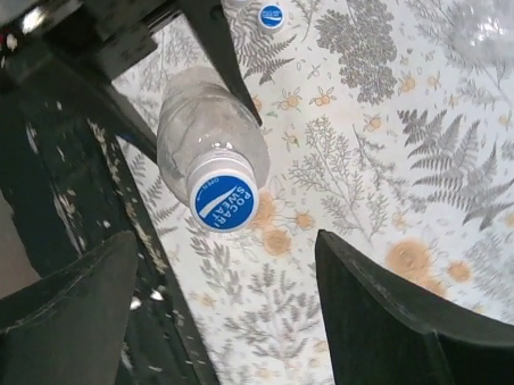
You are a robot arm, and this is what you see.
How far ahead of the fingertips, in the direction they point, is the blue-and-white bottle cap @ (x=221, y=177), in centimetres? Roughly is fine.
4 centimetres

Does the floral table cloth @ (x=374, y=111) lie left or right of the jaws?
Right

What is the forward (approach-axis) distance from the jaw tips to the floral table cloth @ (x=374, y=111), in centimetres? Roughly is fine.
30 centimetres

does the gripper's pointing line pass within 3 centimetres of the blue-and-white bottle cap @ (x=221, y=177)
Yes

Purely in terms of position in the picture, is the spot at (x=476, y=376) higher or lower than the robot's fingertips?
Lower

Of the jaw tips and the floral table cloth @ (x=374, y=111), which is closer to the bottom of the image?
The jaw tips

